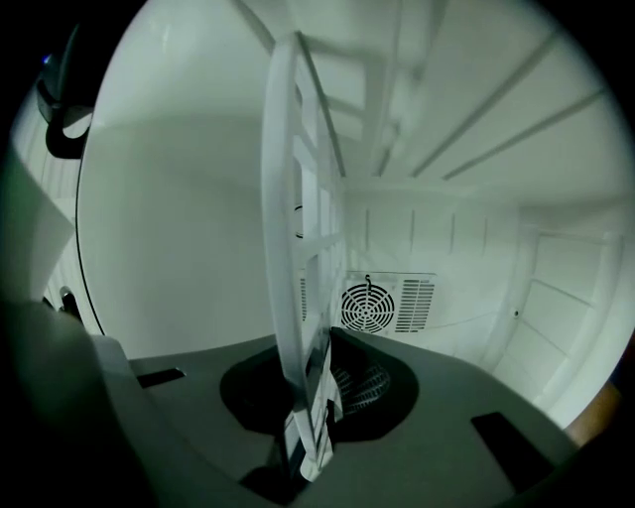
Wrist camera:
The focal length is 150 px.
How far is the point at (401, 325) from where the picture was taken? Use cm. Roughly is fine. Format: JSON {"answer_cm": 19}
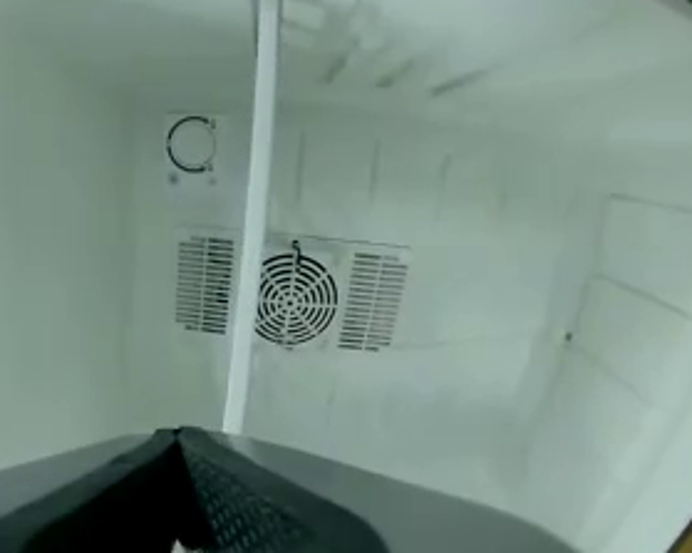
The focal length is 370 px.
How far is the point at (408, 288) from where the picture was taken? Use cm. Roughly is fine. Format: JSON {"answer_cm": 34}
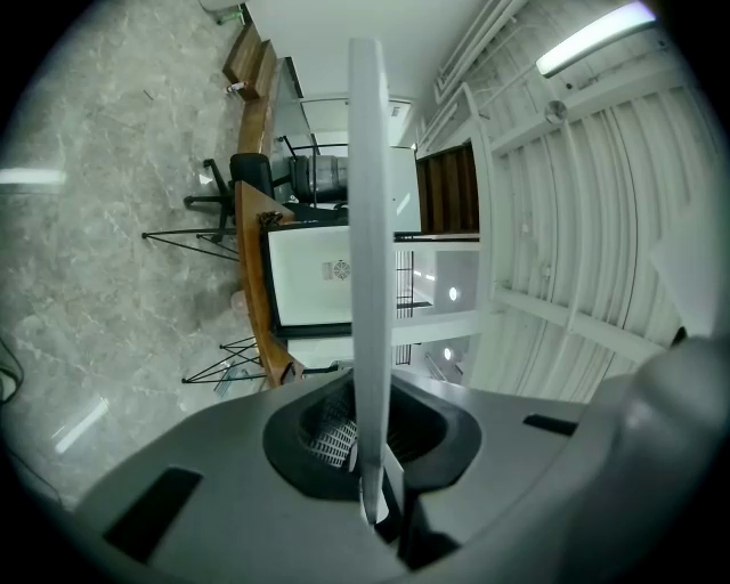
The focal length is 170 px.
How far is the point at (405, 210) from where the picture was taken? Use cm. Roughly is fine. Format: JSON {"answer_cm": 202}
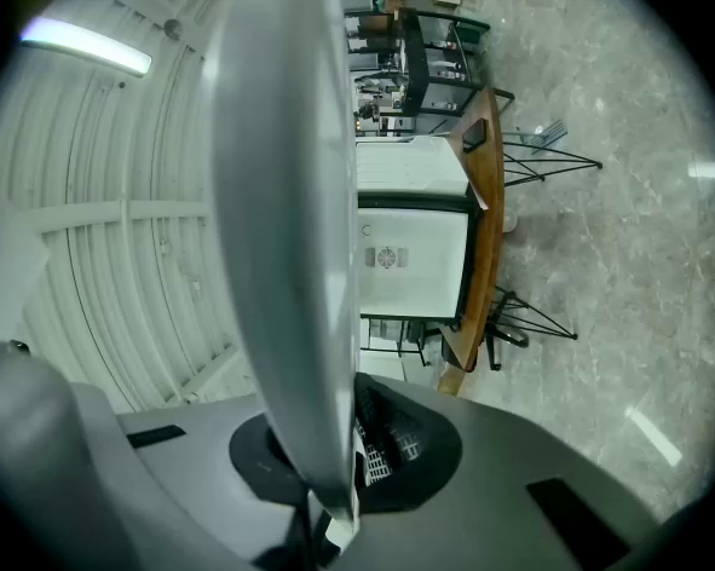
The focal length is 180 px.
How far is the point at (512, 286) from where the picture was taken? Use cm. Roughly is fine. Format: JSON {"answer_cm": 121}
